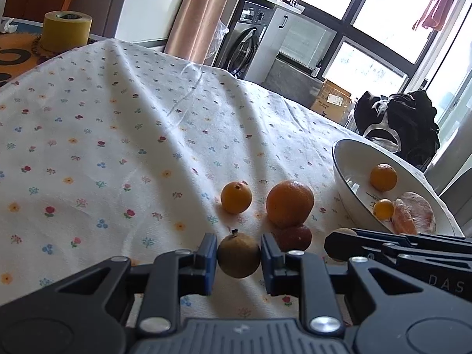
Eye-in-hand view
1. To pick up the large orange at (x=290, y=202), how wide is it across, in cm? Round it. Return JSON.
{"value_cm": 4}
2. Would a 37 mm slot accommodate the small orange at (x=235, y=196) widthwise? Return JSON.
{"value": true}
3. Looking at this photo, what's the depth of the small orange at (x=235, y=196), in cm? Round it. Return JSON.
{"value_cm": 22}
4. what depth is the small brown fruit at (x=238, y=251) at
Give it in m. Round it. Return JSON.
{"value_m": 0.13}
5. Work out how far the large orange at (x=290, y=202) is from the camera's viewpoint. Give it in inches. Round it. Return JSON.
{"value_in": 9}
